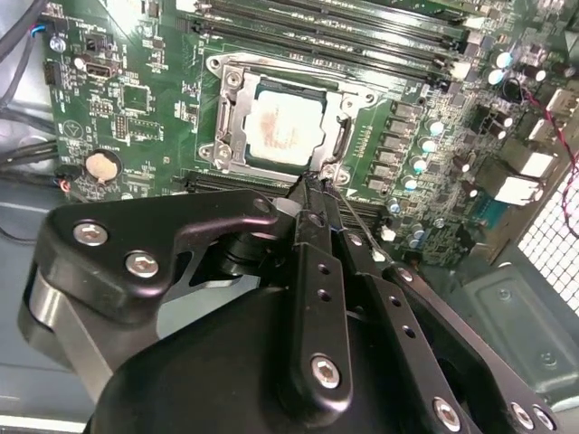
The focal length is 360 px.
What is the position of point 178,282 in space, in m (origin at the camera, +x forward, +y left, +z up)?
(0.092, 0.028, -0.017)

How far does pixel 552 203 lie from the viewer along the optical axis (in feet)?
0.696

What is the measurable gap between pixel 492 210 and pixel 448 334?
18.8 centimetres

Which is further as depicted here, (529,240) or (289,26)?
(529,240)

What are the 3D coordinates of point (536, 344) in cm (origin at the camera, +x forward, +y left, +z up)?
(18.7, -13.1, -6.9)

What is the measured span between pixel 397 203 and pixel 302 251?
17.2 cm

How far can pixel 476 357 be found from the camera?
9.0cm

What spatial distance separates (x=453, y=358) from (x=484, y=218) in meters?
0.194

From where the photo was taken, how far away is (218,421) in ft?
0.177

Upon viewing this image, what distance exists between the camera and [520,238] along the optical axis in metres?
0.232

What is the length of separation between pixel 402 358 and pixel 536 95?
8.31 inches

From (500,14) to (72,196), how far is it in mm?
291

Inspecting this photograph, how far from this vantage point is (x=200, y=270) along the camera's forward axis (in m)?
0.104

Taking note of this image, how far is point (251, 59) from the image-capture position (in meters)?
0.203

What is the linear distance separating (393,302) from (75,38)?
0.216 m

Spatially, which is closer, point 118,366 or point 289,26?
point 118,366

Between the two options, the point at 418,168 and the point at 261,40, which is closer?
the point at 261,40

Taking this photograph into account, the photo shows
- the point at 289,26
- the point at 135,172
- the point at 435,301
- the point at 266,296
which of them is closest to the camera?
the point at 266,296

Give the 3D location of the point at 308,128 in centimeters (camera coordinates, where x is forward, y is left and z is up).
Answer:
(21.9, -1.2, 5.3)

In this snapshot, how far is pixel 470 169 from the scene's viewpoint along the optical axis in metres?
0.244

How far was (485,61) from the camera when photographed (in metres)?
0.205

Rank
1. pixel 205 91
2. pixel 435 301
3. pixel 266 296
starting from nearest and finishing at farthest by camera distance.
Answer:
1. pixel 266 296
2. pixel 435 301
3. pixel 205 91

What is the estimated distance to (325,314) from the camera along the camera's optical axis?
0.249 feet
